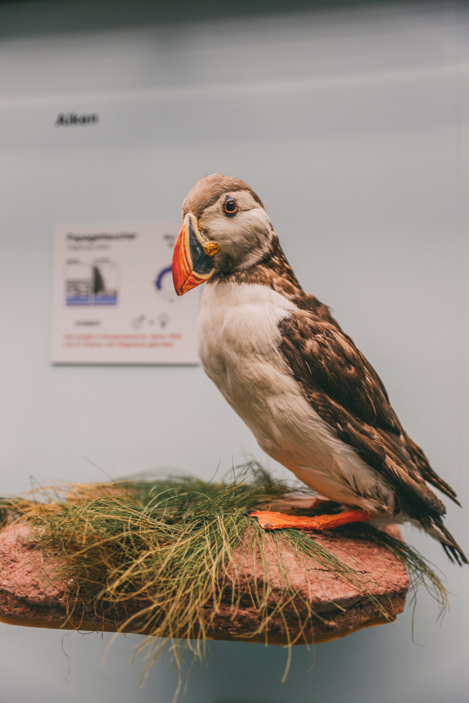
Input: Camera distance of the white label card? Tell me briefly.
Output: Relative to the camera, the white label card sits at a depth of 37.6 centimetres.
